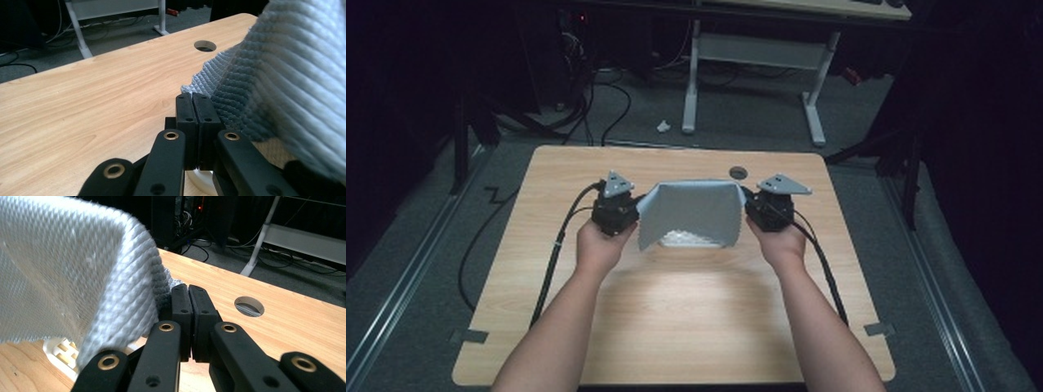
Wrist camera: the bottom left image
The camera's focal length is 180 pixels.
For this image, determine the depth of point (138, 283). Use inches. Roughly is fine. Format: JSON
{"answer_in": 3}
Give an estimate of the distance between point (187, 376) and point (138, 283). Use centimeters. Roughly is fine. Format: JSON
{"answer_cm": 18}
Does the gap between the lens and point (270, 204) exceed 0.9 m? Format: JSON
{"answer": true}
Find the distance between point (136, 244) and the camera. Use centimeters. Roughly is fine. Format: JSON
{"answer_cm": 7}
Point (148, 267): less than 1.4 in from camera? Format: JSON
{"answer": false}
